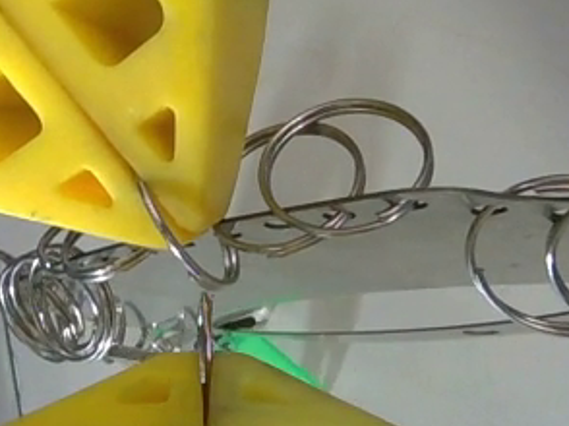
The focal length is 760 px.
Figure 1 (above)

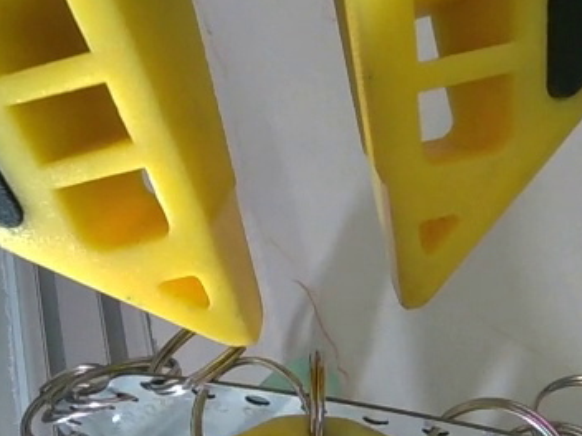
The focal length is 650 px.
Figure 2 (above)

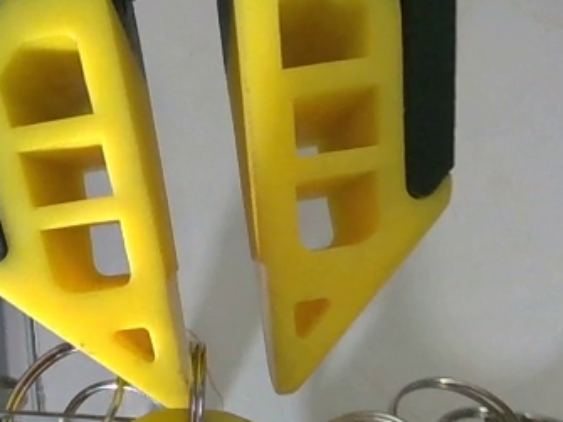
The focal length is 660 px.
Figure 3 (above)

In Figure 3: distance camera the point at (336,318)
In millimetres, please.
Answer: 94 millimetres
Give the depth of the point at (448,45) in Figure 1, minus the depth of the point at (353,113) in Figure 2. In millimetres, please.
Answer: 73 millimetres
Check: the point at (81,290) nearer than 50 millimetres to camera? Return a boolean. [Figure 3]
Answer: False
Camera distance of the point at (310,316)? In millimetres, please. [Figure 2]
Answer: 232 millimetres
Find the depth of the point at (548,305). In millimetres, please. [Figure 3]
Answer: 227 millimetres
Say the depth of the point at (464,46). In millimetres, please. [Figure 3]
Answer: 269 millimetres
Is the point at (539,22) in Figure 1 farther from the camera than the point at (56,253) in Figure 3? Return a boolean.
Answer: True
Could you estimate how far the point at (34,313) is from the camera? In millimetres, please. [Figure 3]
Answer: 86 millimetres
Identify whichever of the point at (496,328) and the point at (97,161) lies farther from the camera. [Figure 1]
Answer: The point at (496,328)
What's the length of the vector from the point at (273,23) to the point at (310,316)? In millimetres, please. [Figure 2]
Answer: 123 millimetres
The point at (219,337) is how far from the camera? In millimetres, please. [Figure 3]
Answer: 241 millimetres
